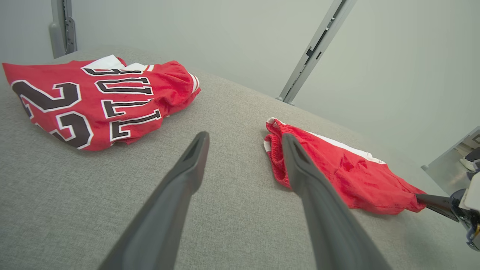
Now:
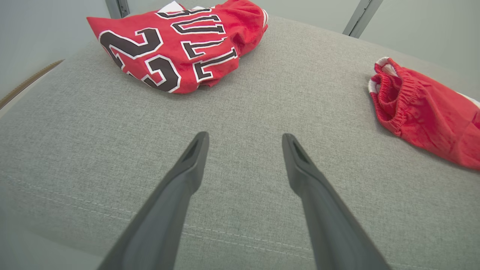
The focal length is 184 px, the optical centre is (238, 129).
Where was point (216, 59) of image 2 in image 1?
[136, 120]
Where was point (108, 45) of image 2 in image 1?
[20, 95]
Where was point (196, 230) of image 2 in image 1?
out of view
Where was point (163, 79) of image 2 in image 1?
[73, 136]
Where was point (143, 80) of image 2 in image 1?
[51, 133]
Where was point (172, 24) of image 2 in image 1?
[97, 81]
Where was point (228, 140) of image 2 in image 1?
[135, 203]
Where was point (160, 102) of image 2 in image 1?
[66, 158]
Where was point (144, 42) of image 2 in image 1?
[61, 96]
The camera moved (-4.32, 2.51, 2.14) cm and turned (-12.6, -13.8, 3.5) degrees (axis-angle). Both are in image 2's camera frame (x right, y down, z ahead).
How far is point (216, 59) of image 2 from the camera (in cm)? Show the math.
Same point in image 1: (136, 120)
Lens distortion: small
With the camera's turn undone = (136, 120) rotated by (12.6, 13.8, -3.5) degrees = (184, 86)
Parallax in x = 184 - 216 = -32 px
Pixels from centre = 184 - 238 = -54 px
Depth = (focal length · move right - pixels from centre · move ahead) / parallax = (184 · (-4.32) - (-54) · 2.14) / (-32) = (-794.88 - (-115.56)) / (-32) = -679.32 / (-32) = 21.2 cm
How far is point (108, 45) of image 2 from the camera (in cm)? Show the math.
Same point in image 1: (20, 95)
Lens distortion: too large to triangulate
Depth ≈ 19.9 cm
